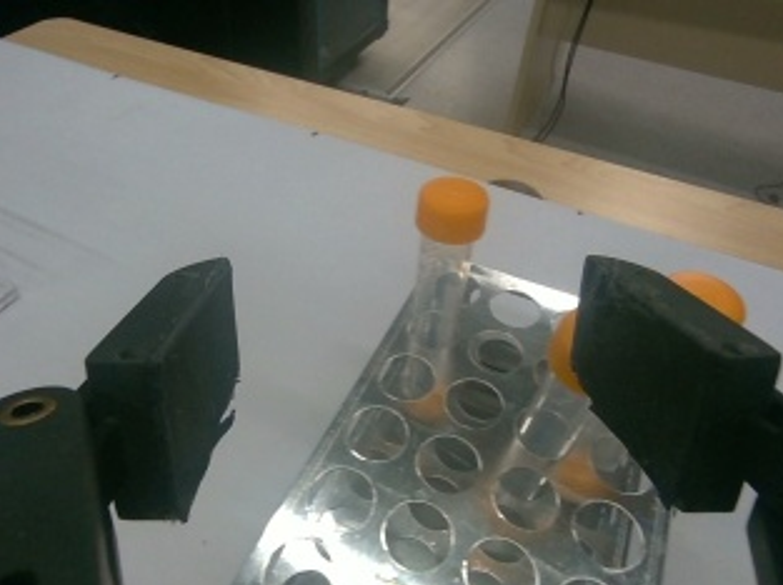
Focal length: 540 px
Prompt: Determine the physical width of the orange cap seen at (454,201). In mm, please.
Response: 19 mm

